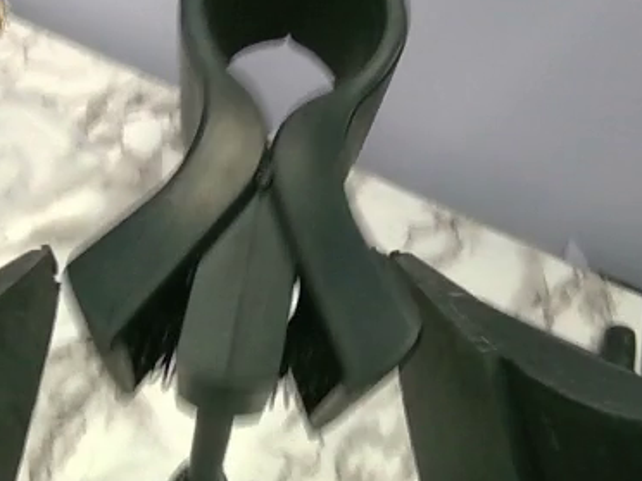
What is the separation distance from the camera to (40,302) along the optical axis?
0.135 meters

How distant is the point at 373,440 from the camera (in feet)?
1.438

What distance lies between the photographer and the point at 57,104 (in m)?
0.578

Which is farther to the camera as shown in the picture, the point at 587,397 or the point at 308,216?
the point at 308,216

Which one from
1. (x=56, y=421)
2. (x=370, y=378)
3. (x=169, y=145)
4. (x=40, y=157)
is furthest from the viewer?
(x=169, y=145)

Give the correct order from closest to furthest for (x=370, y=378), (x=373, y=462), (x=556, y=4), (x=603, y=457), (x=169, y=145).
1. (x=603, y=457)
2. (x=370, y=378)
3. (x=373, y=462)
4. (x=556, y=4)
5. (x=169, y=145)

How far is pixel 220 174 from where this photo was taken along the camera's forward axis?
10.8 centimetres

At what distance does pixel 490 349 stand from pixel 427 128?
1.722ft

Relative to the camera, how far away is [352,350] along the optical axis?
9.8 centimetres

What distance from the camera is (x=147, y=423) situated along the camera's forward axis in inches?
16.12

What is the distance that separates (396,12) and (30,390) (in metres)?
0.104

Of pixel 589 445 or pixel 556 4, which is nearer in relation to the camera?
pixel 589 445

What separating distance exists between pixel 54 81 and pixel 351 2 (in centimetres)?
52.9

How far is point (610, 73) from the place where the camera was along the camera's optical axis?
1.693ft

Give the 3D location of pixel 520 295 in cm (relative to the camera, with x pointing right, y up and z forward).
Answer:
(15.4, -4.2, 55.0)

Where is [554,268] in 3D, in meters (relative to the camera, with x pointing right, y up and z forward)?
(0.190, -0.021, 0.578)

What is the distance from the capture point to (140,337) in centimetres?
10.1

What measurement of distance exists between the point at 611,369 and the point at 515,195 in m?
0.546

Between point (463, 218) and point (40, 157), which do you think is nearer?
point (40, 157)

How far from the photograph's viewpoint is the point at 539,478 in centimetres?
7.8

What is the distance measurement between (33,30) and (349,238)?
649 millimetres

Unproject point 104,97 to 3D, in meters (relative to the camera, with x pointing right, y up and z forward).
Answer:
(-0.200, 0.132, 0.599)
